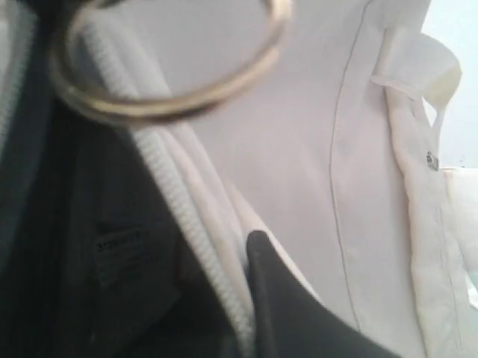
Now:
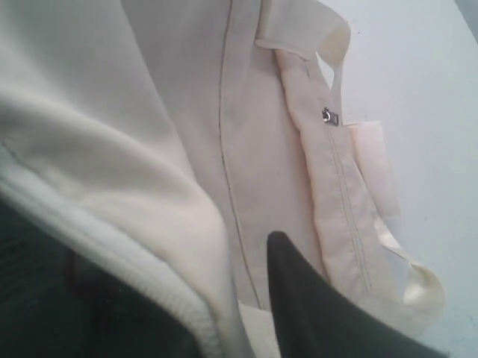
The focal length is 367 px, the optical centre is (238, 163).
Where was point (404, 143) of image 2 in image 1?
out of view
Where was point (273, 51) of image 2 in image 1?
[384, 88]
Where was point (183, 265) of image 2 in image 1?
moved
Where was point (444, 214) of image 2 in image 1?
out of view
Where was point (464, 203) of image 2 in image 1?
out of view
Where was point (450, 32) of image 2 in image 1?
out of view
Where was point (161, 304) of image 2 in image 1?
on the gripper
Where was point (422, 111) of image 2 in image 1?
out of view
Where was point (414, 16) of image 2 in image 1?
out of view
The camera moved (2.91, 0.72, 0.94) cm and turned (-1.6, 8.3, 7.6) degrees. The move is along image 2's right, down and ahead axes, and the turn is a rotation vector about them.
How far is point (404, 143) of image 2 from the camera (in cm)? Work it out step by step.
Same point in image 1: out of view, so can't triangulate
Depth ≈ 47.9 cm
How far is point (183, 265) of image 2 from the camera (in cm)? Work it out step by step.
Same point in image 1: it moved, so can't triangulate
Depth ≈ 9.1 cm
